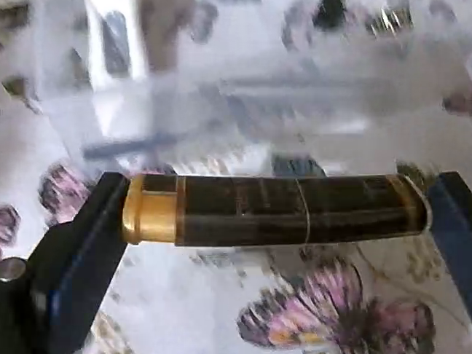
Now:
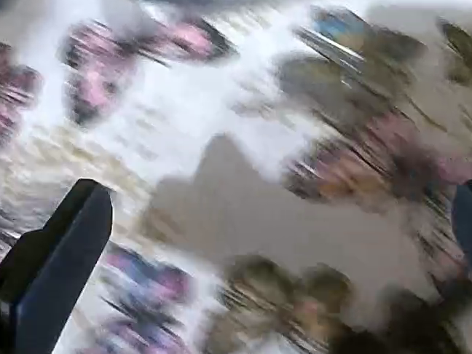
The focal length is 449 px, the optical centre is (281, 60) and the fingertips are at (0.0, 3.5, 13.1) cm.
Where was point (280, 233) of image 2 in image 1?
out of view
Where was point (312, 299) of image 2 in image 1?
out of view
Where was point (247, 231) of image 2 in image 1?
out of view
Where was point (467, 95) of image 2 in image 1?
[415, 242]
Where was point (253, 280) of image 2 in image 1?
out of view
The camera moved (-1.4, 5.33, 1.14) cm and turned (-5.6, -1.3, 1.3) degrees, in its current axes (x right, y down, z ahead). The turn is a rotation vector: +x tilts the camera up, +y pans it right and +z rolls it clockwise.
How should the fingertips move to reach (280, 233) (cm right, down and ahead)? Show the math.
Same point in image 1: out of view, so can't triangulate
Depth by eye ≈ 15.6 cm
Right of the camera ≈ 0.0 cm
Down from the camera ≈ 6.3 cm
Offset = (right, down, depth) - fingertips = (0.0, 6.3, 15.6) - (0.0, 3.5, 13.1) = (0.0, 2.8, 2.5) cm
Between the fingers? no
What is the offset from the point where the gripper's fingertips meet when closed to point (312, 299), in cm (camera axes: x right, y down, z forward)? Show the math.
Same point in image 1: out of view, so can't triangulate
Depth by eye ≈ 14.1 cm
Right of the camera ≈ 1.1 cm
Down from the camera ≈ 8.4 cm
Offset = (right, down, depth) - fingertips = (1.1, 8.4, 14.1) - (0.0, 3.5, 13.1) = (1.1, 4.9, 1.0) cm
Between the fingers? no
